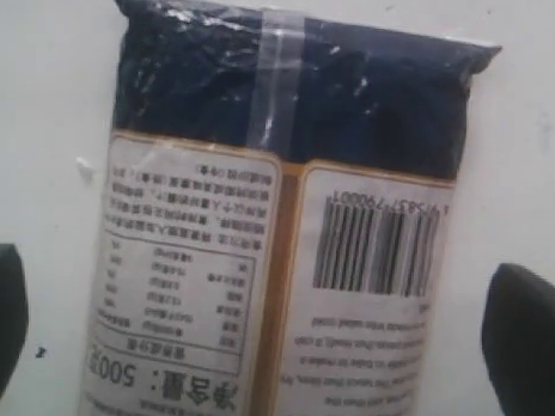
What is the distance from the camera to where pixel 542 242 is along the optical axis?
165 mm

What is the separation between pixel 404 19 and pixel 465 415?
11.0cm

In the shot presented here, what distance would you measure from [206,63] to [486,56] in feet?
0.24

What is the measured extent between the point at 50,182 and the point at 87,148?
13 millimetres

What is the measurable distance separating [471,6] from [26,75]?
0.12 m

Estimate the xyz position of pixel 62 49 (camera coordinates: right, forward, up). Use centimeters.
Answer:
(-5.5, 14.9, 4.1)

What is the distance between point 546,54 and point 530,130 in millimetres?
21

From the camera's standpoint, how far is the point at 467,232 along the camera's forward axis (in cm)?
16.3

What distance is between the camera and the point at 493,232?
163mm

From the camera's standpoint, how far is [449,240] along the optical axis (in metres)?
0.16

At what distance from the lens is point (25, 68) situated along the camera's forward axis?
0.487 ft

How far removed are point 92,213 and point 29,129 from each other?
0.088ft

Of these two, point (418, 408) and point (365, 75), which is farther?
point (418, 408)

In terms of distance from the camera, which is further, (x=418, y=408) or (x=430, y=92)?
(x=418, y=408)

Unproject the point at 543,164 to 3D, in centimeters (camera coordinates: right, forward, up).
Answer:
(7.2, 16.2, 1.2)

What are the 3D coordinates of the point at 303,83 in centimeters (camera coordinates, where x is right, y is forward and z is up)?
(0.6, 13.1, 2.8)

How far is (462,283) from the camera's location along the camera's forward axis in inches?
6.52

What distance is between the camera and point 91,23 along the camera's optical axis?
5.84 inches

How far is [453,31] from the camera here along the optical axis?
0.16m

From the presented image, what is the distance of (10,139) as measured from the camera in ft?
0.49
